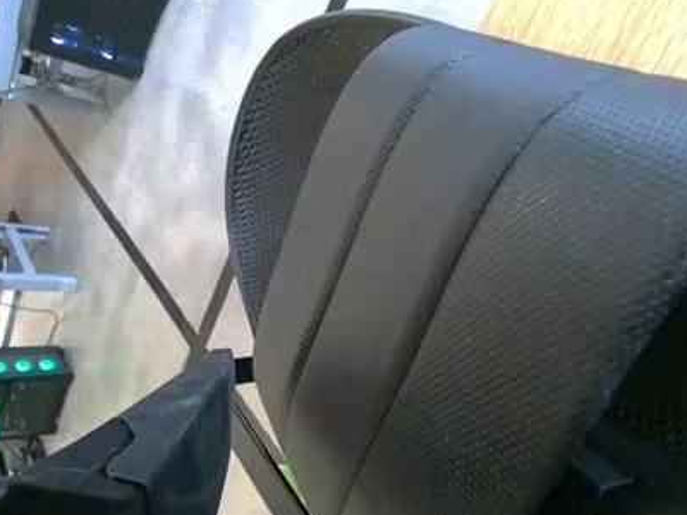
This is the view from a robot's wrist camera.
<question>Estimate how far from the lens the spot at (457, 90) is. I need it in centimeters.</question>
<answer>8.2 cm</answer>
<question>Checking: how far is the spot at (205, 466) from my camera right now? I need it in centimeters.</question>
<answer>8.3 cm</answer>
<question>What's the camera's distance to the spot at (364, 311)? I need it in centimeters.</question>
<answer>8.7 cm</answer>
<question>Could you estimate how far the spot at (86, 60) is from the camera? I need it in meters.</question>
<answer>2.435 m</answer>
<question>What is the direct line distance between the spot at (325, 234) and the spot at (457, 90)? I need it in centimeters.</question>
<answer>3.1 cm</answer>
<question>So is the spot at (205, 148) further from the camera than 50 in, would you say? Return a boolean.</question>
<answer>True</answer>
